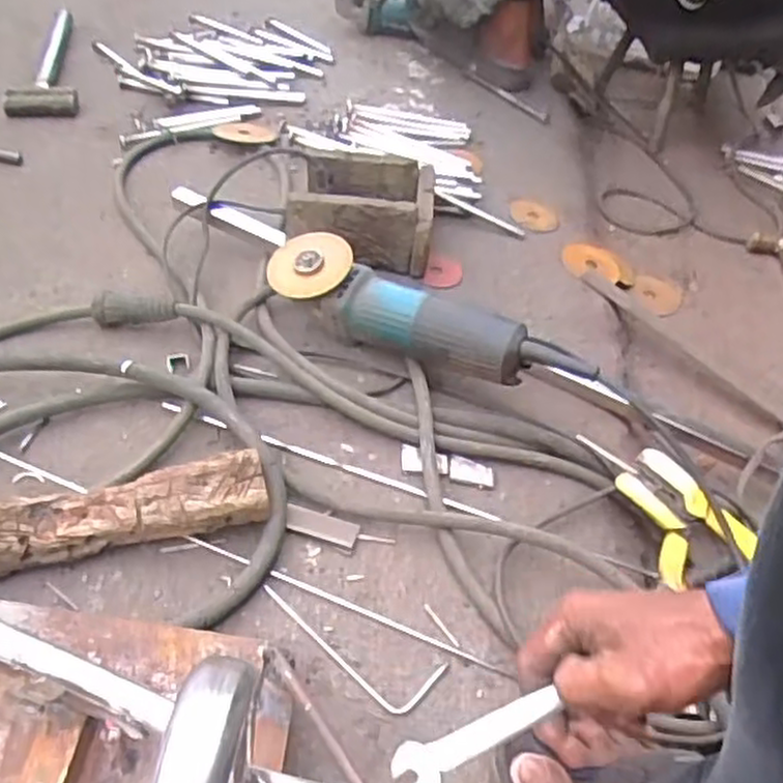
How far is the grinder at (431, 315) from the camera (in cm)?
74.1
